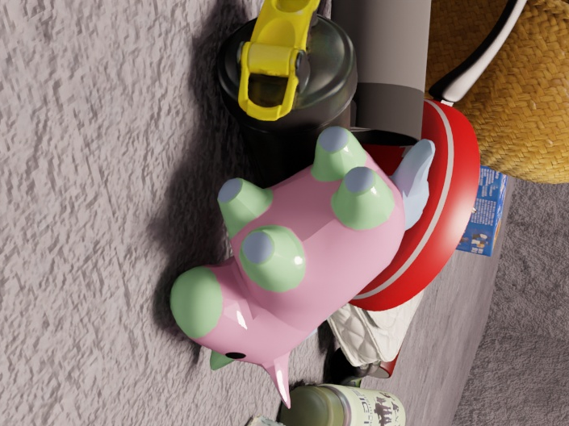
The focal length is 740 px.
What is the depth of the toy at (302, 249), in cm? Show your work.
Endpoints: (364, 150), (211, 368)
Real size ≈ 19.3 cm
Apparent size = √((364 - 211)² + (368 - 150)²) = 266 px
Depth = focal length · real size / apparent size = 740 · 19.3 / 266 = 53.7 cm
